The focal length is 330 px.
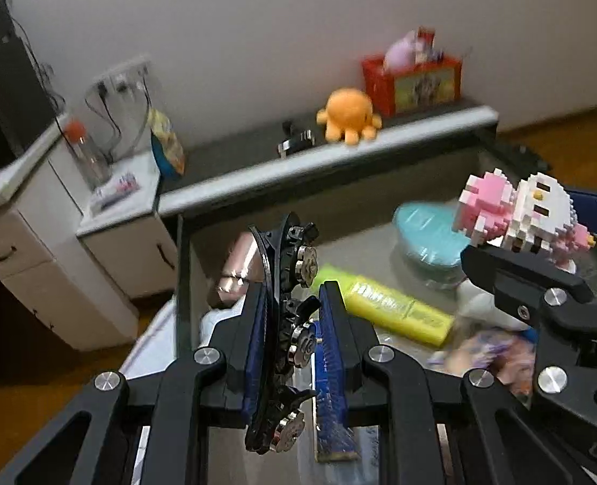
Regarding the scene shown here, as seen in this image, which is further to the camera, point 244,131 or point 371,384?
point 244,131

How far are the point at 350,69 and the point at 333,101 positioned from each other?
0.971 feet

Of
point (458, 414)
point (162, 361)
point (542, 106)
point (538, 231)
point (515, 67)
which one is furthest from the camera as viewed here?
point (542, 106)

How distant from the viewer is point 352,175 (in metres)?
0.266

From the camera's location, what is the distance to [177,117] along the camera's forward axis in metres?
1.091

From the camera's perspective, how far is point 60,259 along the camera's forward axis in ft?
2.567

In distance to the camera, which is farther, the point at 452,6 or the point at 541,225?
the point at 452,6

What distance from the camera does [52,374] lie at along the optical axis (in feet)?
3.356

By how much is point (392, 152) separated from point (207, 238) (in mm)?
170

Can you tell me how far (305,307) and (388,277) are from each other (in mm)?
141

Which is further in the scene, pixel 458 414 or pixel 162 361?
pixel 162 361

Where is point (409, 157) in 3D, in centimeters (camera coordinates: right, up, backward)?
(9.6, 7.1, -26.7)

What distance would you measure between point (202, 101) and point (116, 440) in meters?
1.196

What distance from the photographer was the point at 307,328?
11.5 centimetres

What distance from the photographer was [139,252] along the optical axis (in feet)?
3.216

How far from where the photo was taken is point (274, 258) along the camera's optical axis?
0.418 feet

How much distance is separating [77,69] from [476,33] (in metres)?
1.618

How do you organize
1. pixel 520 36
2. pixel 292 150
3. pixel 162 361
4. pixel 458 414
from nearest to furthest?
pixel 458 414, pixel 162 361, pixel 292 150, pixel 520 36

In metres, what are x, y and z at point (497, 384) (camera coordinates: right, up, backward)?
(0.049, -0.036, -0.065)

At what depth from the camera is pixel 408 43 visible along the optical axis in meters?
0.925

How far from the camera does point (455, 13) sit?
0.998m

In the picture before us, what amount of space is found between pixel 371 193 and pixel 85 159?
109.0 cm

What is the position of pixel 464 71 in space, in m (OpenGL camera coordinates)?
(0.750, 0.734, -1.190)
